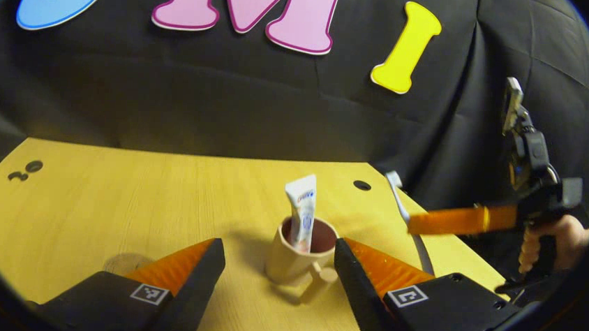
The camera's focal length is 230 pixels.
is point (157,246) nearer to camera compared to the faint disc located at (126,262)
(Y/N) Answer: N
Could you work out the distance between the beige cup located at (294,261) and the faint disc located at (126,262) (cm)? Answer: Approximately 23.0 centimetres
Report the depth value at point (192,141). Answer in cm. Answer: Approximately 46.6 centimetres
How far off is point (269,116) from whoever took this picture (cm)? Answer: Approximately 47.5 centimetres
